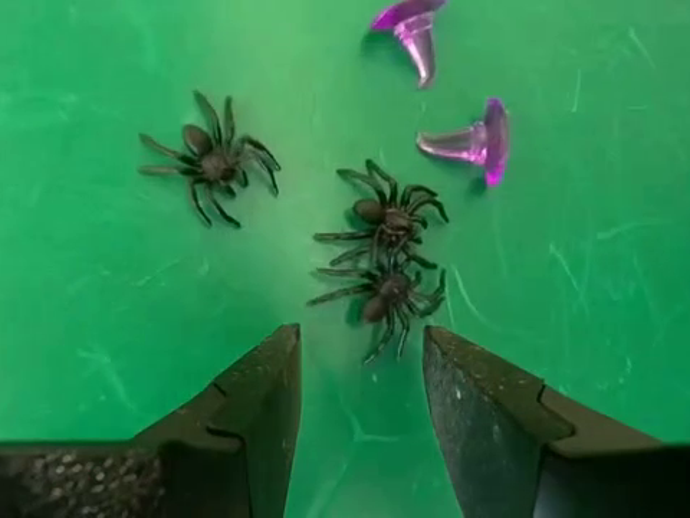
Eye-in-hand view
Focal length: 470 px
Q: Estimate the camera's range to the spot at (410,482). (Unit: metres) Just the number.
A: 0.115
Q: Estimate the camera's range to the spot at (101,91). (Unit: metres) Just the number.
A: 0.111
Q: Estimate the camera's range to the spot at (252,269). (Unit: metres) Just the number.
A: 0.113
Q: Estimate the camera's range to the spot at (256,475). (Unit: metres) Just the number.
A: 0.062
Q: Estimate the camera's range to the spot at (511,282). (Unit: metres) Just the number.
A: 0.129
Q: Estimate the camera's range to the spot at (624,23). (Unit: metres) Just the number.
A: 0.150
